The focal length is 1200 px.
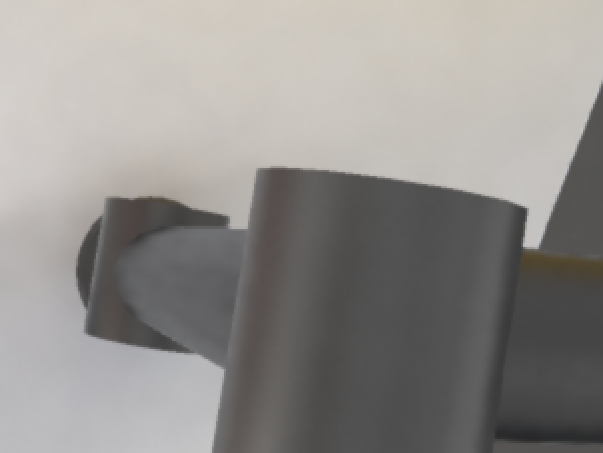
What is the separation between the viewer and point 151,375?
831 millimetres

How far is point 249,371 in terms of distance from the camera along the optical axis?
0.328m

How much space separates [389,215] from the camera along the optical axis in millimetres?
315

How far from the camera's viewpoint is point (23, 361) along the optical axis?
81.6cm

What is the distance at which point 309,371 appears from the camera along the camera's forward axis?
317mm
